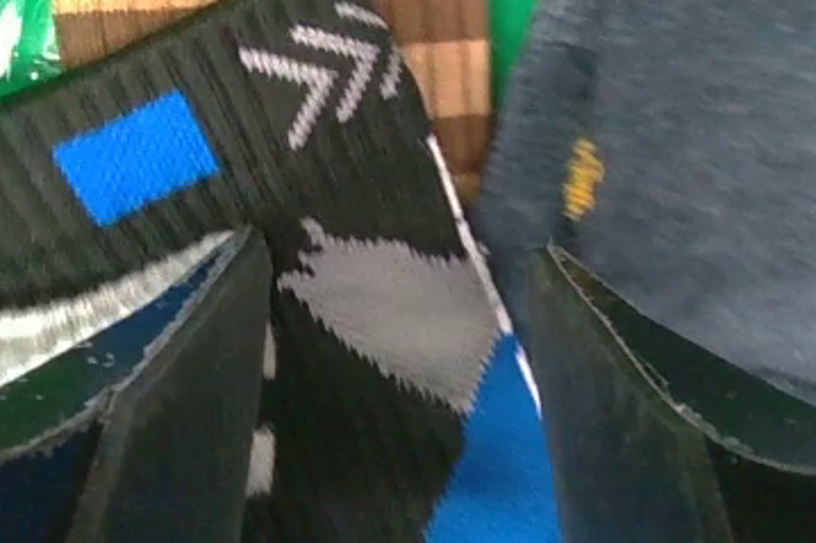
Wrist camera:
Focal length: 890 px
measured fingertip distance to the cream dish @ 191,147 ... not visible
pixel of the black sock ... 323,126
